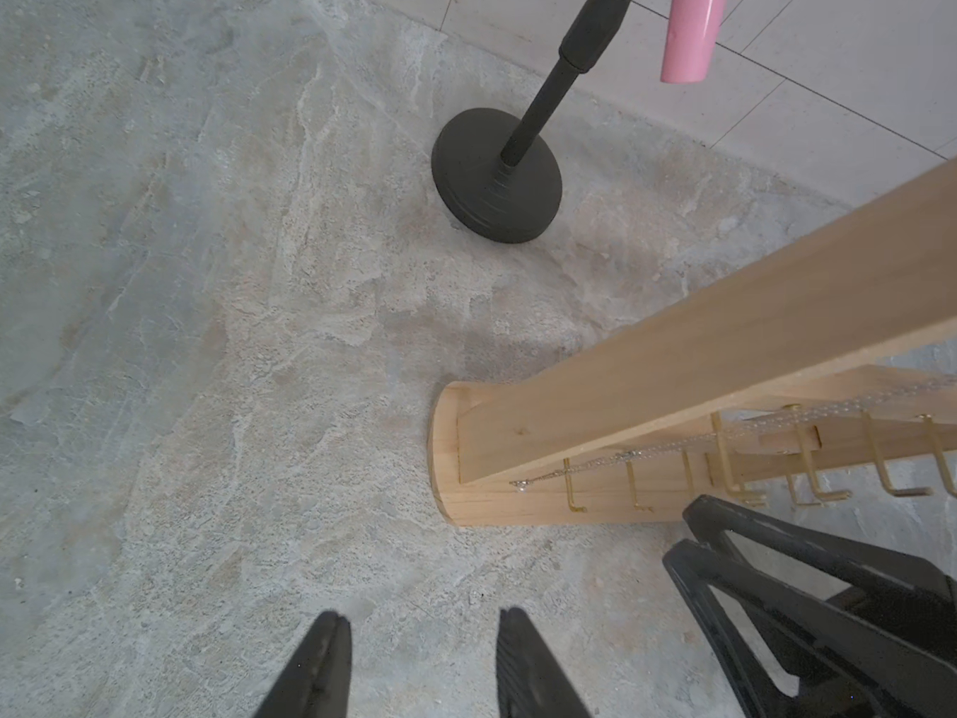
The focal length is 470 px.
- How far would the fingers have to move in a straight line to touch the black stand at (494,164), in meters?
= 0.343
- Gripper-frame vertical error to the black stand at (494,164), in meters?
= 0.044 up
